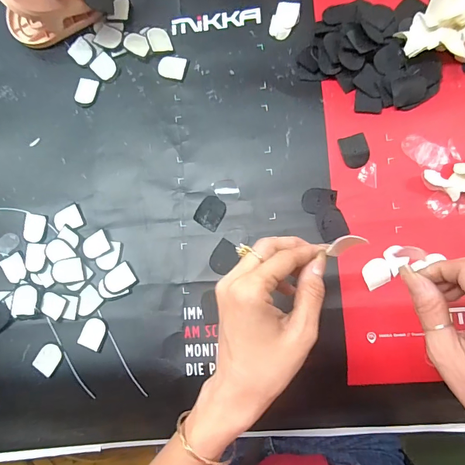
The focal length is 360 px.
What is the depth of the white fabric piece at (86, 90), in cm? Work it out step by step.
Edge pixels: (90, 79), (82, 105)
True size ≈ 3.2 cm
Size in the image = √((90 - 82)² + (105 - 79)²) = 27 px
Distance from the camera = focal length × true size / size in the image = 360 × 3.2 / 27 = 42.7 cm
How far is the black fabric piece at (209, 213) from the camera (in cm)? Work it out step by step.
Edge pixels: (218, 197), (201, 226)
True size ≈ 3.5 cm
Size in the image = √((218 - 201)² + (226 - 197)²) = 34 px
Distance from the camera = focal length × true size / size in the image = 360 × 3.5 / 34 = 37.1 cm
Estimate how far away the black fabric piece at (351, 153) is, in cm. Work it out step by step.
Edge pixels: (350, 135), (360, 167)
True size ≈ 3.4 cm
Size in the image = √((360 - 350)² + (167 - 135)²) = 34 px
Distance from the camera = focal length × true size / size in the image = 360 × 3.4 / 34 = 36.0 cm
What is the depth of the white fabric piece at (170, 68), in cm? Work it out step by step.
Edge pixels: (157, 68), (186, 68)
True size ≈ 3.2 cm
Size in the image = 186 - 157 = 29 px
Distance from the camera = focal length × true size / size in the image = 360 × 3.2 / 29 = 39.7 cm
